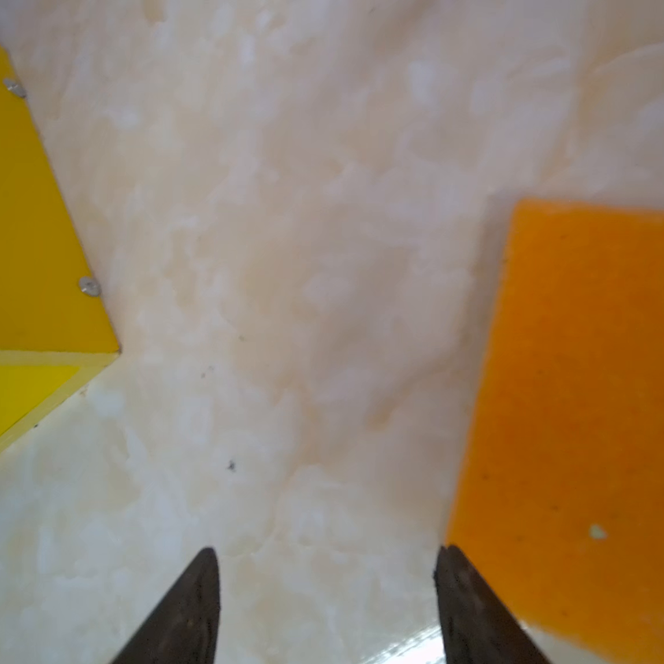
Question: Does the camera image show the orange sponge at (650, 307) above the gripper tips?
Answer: yes

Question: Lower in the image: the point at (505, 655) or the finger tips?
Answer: the point at (505, 655)

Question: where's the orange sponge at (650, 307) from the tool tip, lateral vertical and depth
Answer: 8.7 cm to the right; 5.0 cm up; 3.4 cm forward

